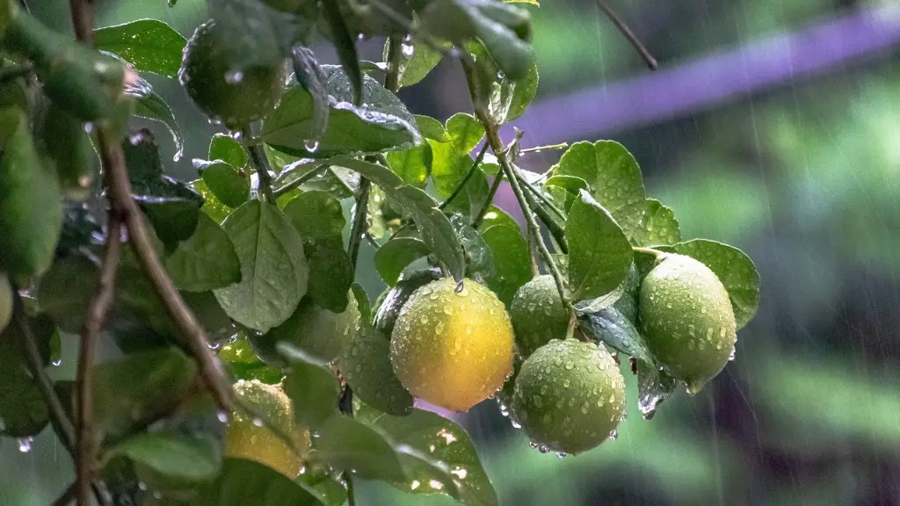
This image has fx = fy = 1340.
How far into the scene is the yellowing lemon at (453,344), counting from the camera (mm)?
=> 603
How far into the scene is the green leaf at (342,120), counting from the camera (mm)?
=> 552
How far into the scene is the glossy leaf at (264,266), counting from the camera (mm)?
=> 588
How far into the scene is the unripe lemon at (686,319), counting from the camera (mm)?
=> 620
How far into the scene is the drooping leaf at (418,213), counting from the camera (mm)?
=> 583
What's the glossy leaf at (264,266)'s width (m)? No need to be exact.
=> 0.04
